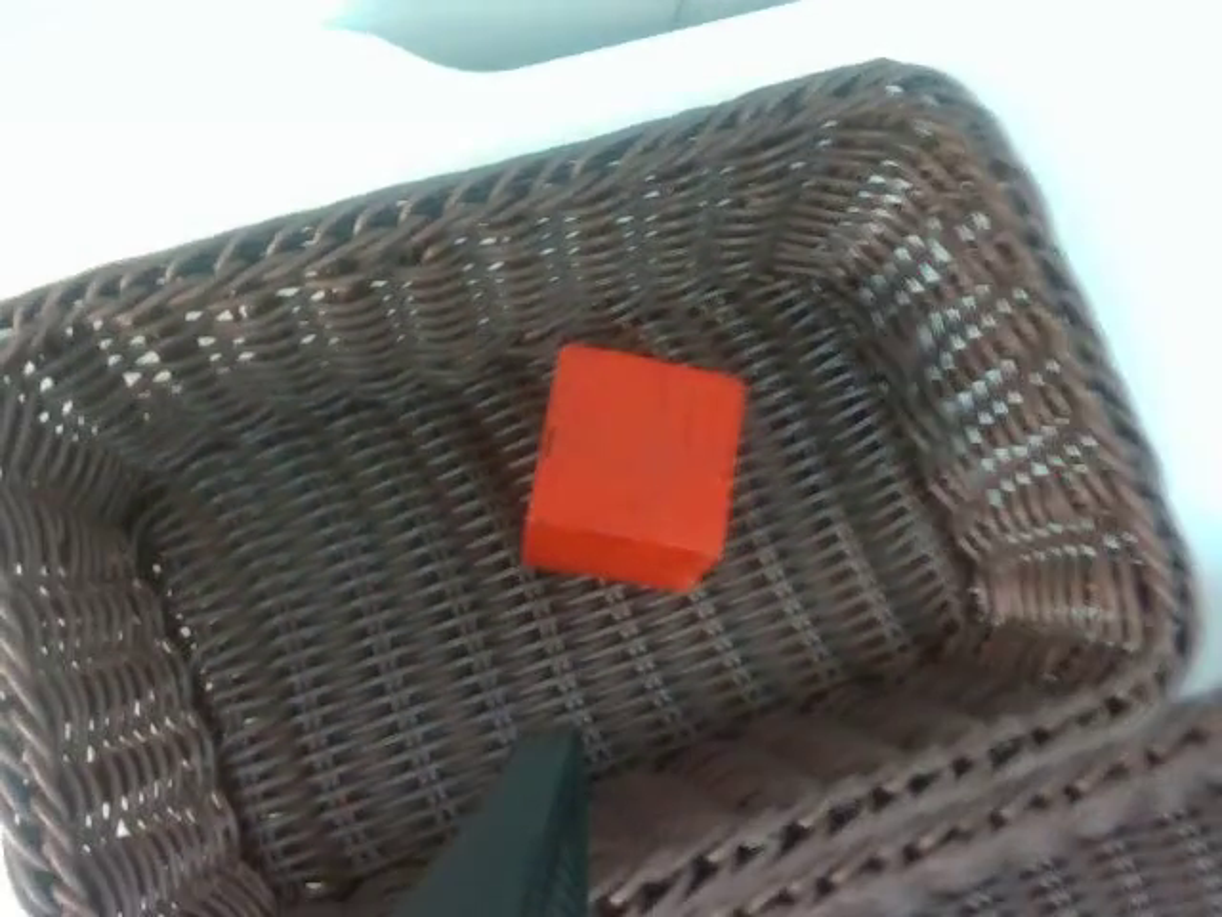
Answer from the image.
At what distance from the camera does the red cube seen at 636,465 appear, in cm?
I'd say 29.2 cm.

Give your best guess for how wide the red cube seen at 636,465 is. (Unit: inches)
Just about 1.9 in.

